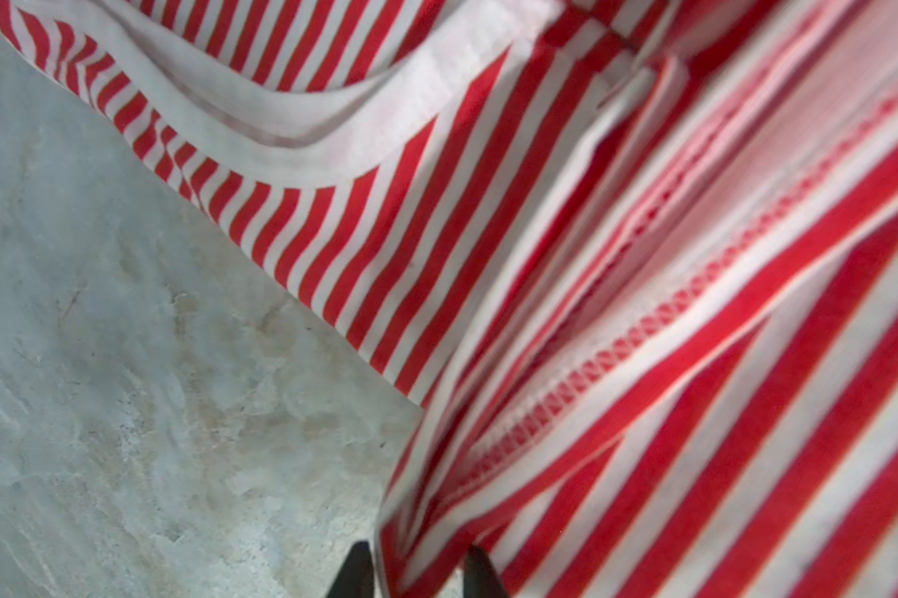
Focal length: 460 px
Q: What move in the plane at right angles to the fingers makes the tool tip face the striped cloth seen at 729,464 head-on?
A. left 5.8 cm and up 2.5 cm
B. right 5.8 cm and down 2.5 cm
C. right 5.8 cm and up 2.5 cm
D. left 5.8 cm and down 2.5 cm
A: C. right 5.8 cm and up 2.5 cm
